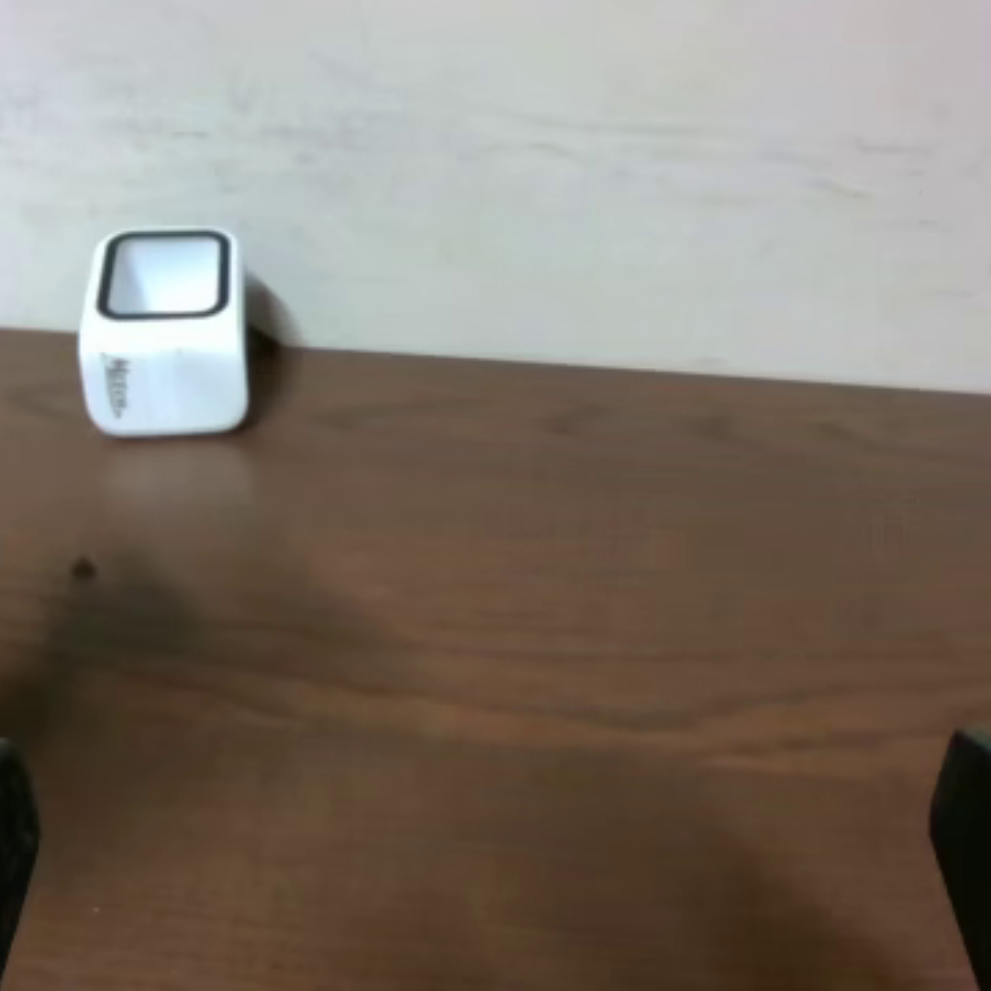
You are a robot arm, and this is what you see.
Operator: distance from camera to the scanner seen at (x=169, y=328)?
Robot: 47.8 centimeters.
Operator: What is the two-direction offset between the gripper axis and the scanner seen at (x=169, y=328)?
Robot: 16.5 centimeters to the left, then 4.8 centimeters down.
